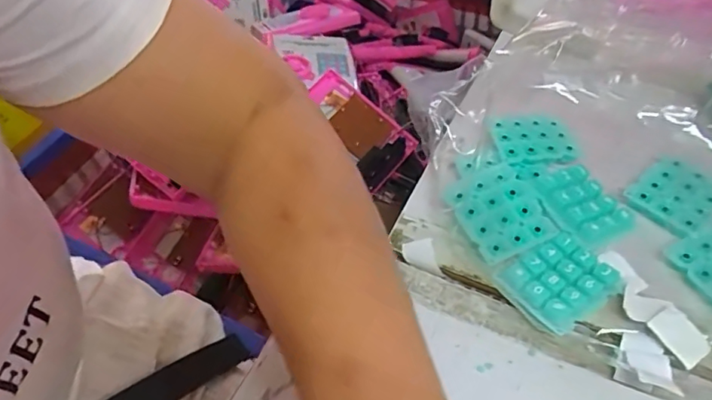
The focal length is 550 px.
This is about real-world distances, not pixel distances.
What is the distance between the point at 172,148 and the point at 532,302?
0.686ft

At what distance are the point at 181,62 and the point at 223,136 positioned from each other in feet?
0.13

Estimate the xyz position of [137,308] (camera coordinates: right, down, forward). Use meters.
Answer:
(-0.159, 0.079, 0.398)

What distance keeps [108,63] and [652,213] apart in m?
0.32

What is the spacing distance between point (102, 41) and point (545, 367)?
27.0cm

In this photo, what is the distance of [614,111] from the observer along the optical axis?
0.41 m

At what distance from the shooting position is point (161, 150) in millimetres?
265

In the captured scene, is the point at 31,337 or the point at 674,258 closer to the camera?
the point at 31,337

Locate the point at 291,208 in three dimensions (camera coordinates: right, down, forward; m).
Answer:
(-0.028, 0.004, 0.242)

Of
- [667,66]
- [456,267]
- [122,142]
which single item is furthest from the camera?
[667,66]

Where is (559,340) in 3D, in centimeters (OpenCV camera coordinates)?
(11.4, 7.9, 30.6)

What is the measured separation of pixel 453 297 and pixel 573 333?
0.07 m

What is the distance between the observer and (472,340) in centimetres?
31.2

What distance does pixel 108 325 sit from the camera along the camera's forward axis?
361 mm

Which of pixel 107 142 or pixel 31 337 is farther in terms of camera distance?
pixel 107 142

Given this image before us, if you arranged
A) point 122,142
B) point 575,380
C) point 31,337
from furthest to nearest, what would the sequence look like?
point 575,380, point 122,142, point 31,337

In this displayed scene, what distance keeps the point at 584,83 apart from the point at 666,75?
0.06 m

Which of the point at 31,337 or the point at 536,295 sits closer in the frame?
the point at 31,337

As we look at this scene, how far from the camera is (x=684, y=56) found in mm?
414

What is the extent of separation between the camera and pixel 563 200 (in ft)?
1.11

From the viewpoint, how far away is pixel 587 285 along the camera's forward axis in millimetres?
306

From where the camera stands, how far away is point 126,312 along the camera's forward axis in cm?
38.4

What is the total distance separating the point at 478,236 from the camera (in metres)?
0.33
